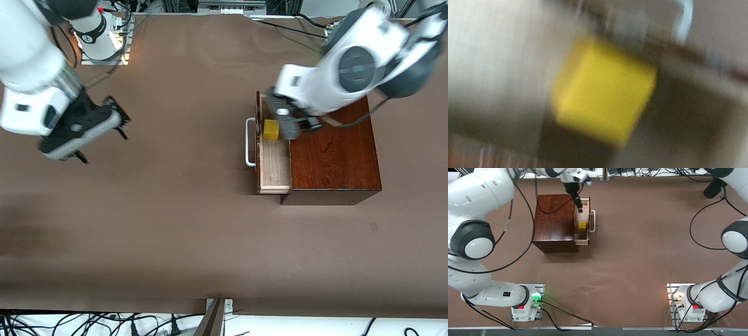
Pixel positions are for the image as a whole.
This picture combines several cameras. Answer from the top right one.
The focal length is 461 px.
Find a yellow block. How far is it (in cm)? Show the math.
Pixel: (605, 91)
Edges: (558, 72), (642, 112)
Size in pixels = √((642 − 558)² + (112 − 72)²) = 93 px
Actual size ≈ 6.1 cm
Depth = focal length × actual size / size in pixels = 461 × 6.1 / 93 = 30.2 cm
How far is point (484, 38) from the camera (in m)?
0.29
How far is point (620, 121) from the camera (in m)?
0.30
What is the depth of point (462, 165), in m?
0.23
